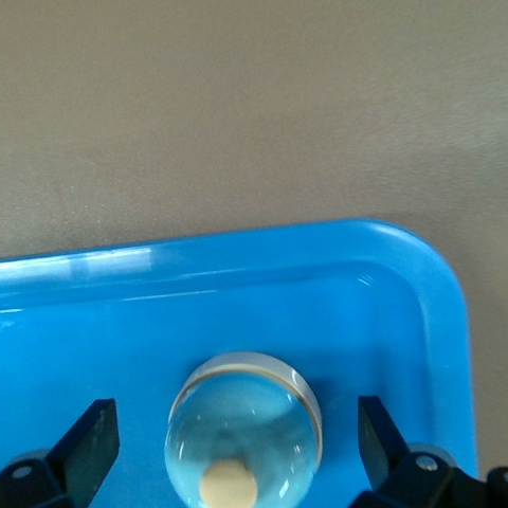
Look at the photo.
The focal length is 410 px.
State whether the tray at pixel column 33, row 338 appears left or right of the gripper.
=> Left for the tray at pixel column 33, row 338.
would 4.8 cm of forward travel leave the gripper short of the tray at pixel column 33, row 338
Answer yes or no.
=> No.
